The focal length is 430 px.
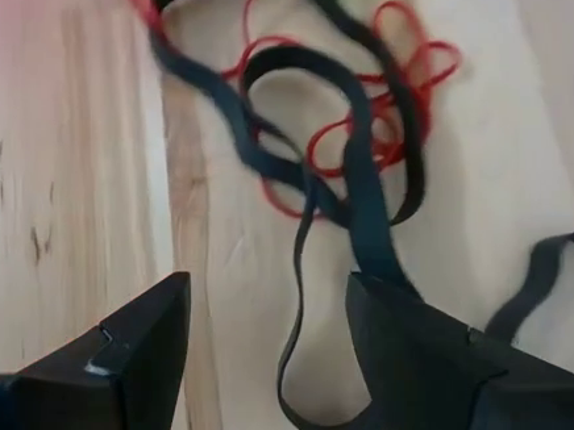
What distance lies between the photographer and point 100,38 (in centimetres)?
17.3

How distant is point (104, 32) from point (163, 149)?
0.059 m

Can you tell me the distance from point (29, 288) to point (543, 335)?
200 mm

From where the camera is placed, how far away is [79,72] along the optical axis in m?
0.168

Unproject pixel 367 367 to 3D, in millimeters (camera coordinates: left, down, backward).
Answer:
(-17, 34, -96)

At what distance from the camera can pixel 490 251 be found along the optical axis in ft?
0.611

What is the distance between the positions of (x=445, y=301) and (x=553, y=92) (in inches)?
4.58

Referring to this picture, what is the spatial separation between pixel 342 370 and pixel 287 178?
7.6 centimetres

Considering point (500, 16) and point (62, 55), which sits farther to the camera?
point (500, 16)

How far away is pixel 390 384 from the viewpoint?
3.38 inches

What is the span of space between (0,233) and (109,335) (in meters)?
0.111

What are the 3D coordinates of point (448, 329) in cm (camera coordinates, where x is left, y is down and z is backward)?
(-2.8, 2.0, -7.7)

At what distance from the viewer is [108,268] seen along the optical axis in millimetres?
152

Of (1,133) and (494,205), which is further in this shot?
(494,205)

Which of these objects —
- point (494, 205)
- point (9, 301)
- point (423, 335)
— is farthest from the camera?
point (494, 205)

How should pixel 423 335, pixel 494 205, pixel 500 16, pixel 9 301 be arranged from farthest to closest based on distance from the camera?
pixel 500 16 > pixel 494 205 > pixel 9 301 > pixel 423 335

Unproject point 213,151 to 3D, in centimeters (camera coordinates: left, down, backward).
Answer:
(3.0, -2.6, -17.2)

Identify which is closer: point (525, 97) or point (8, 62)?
point (8, 62)

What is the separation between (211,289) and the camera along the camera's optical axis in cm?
15.8

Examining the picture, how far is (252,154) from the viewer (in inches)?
6.71

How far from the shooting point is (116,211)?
158 millimetres

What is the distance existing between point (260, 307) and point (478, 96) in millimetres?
138

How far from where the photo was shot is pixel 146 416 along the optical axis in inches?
2.63
